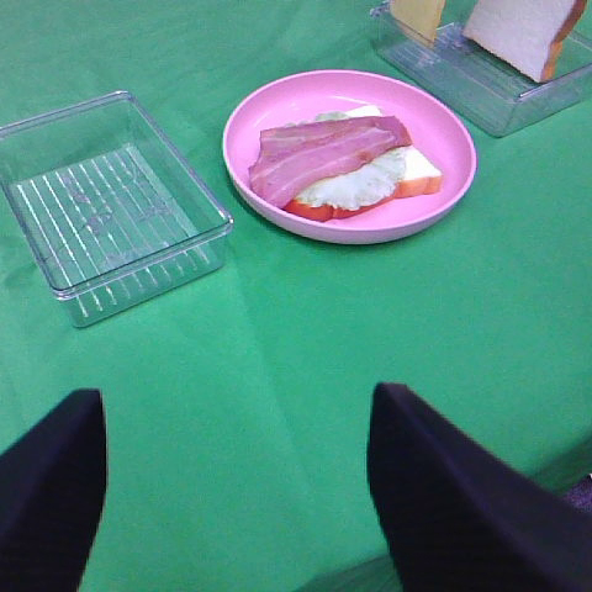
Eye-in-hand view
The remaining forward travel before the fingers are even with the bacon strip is 0.395 meters.
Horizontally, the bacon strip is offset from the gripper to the right.
